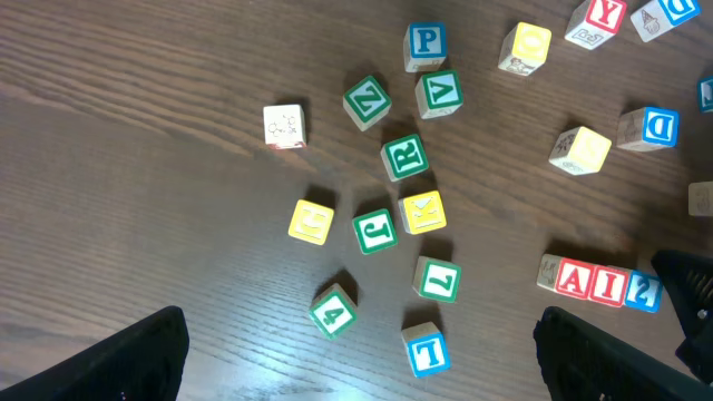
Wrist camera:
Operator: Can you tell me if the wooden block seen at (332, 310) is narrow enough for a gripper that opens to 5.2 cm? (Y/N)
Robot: Y
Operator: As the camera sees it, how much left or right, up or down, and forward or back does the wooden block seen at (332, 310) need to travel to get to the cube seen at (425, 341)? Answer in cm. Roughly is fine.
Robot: Right: 7 cm, then down: 3 cm, then forward: 0 cm
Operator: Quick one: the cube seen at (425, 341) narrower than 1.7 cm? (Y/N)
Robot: N
